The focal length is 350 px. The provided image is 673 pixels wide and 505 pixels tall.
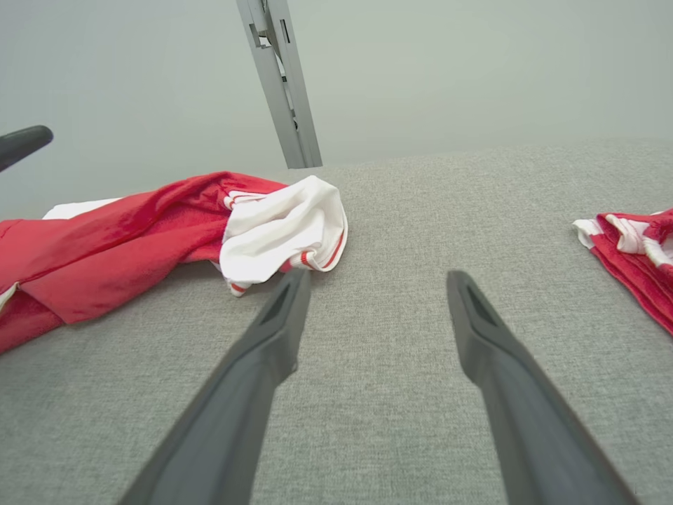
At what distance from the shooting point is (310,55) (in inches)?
23.39

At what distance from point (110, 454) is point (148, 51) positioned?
66.8cm

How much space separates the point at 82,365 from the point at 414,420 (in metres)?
0.202

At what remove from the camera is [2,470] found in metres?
0.181

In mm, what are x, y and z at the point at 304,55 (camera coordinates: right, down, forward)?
(-53, -337, 597)

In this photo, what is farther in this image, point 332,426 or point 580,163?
point 580,163

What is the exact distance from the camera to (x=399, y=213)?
0.286m

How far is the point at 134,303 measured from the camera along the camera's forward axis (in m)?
0.256

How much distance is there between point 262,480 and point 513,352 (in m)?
0.132

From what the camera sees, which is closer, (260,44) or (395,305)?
(395,305)

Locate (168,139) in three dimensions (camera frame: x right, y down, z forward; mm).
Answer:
(-332, -224, 715)

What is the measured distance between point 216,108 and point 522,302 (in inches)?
25.67

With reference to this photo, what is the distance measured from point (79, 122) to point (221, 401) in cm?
85.0

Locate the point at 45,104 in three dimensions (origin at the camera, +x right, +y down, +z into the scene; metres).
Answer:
(-0.559, -0.286, 0.693)

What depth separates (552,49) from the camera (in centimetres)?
54.0

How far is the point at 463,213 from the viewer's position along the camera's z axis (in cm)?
27.1

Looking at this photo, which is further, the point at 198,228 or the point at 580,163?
the point at 580,163

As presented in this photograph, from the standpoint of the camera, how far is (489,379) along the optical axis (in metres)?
0.074

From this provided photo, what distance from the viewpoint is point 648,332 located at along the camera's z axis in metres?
0.165

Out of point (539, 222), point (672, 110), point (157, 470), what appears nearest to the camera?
point (157, 470)

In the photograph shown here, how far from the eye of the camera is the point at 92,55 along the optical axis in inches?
24.93

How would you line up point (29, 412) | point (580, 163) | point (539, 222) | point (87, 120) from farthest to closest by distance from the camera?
point (87, 120)
point (580, 163)
point (539, 222)
point (29, 412)

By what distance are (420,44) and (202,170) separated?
0.489m
